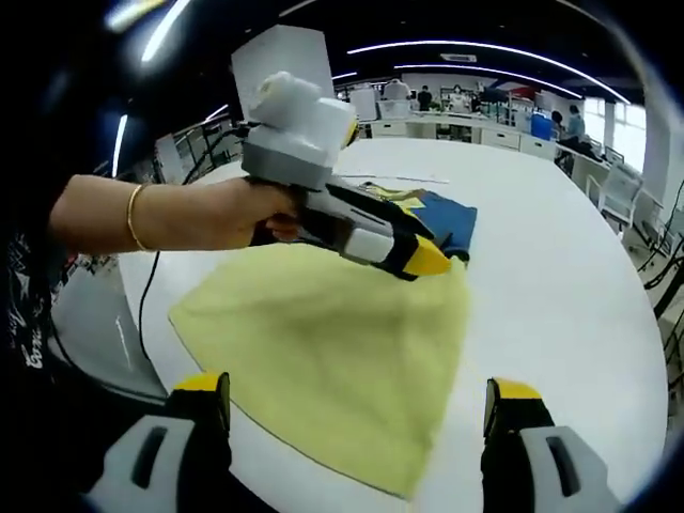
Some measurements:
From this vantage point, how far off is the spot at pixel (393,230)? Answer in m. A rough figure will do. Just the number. 0.16
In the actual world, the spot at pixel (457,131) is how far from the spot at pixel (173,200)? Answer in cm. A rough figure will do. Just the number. 498
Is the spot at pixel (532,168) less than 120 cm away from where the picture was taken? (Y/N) Y.
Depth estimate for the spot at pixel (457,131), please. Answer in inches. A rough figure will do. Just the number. 139
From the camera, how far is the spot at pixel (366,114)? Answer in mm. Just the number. 1997
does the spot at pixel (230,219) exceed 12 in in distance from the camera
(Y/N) N.
